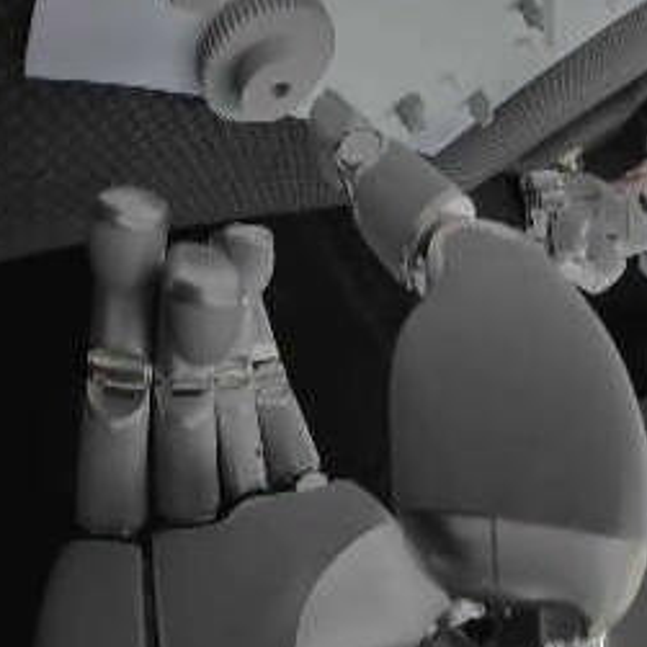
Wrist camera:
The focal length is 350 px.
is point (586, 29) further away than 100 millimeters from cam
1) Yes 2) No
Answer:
1
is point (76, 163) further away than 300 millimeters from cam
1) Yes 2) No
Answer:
2
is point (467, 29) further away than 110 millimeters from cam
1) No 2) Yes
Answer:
2
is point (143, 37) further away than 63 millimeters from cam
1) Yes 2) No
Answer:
1
